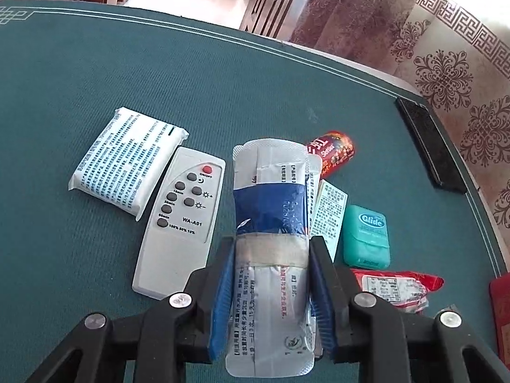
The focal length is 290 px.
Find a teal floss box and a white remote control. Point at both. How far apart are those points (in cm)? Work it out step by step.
Teal floss box: pixel (366, 235), depth ~ 20.7 cm
White remote control: pixel (179, 219), depth ~ 16.4 cm
Offset across the image ~ 12.8 cm
Depth offset = 20.7 - 16.4 = 4.3 cm
Straight-line distance = sqrt(offset across the image**2 + depth offset**2) = sqrt(12.8**2 + 4.3**2) = 13.5 cm
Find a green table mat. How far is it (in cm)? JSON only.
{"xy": [38, 102], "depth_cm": 18.1}
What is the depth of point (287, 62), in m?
0.35
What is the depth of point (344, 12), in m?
0.48
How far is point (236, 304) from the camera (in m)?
0.10
